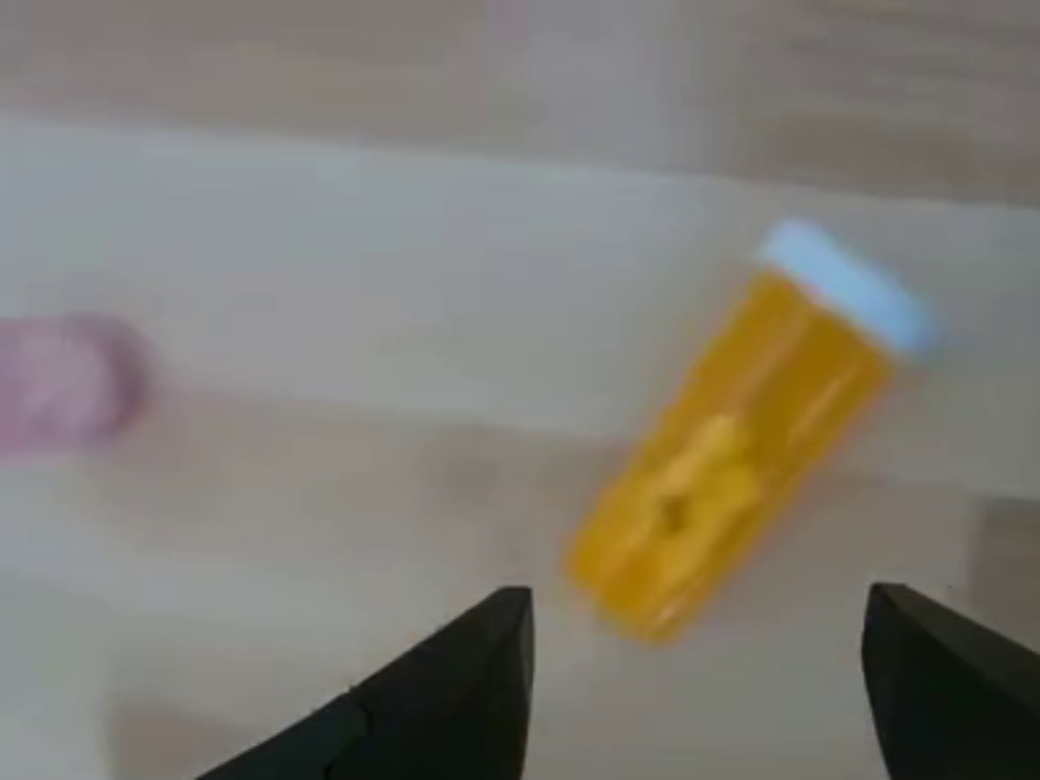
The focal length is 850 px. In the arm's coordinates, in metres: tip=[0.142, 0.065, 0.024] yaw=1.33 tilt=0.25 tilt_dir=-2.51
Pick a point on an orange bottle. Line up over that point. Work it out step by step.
Orange bottle: pixel (741, 432)
Spot straight below the gripper: (726, 553)
Error right in the picture ≈ 0.002 m
Error up in the picture ≈ 0.020 m
Picture right, in the arm's axes = (cos(yaw), sin(yaw)) = (cos(1.33), sin(1.33)) = (0.238, 0.971)
Picture up, in the arm's axes = (-sin(yaw), cos(yaw)) = (-0.971, 0.238)
Move = error right · picture right + error up · picture up = 0.002 · (0.238, 0.971) + 0.020 · (-0.971, 0.238) = (-0.019, 0.007) m
Goal = tip + move = (0.142, 0.065) + (-0.019, 0.007) = (0.123, 0.072) m
Distance to move = √((-0.019)² + 0.007²) = 0.02025 m
Lined up before moving (within 0.02 m)? 0.02025 ≥ 0.02, so no
